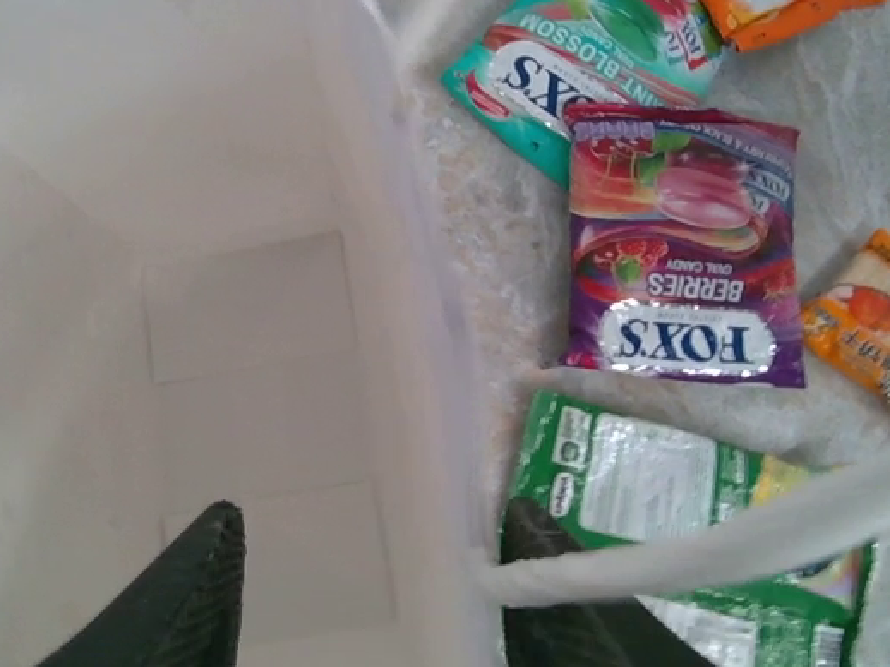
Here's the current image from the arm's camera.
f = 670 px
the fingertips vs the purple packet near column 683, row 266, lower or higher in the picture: lower
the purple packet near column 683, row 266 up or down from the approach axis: down
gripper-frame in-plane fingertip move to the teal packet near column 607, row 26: 13.1cm right, then 3.9cm up
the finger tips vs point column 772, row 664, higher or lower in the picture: higher
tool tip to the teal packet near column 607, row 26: 35.2cm
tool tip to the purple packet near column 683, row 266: 29.0cm
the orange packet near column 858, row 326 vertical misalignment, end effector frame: 10.0cm down
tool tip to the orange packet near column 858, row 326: 36.5cm
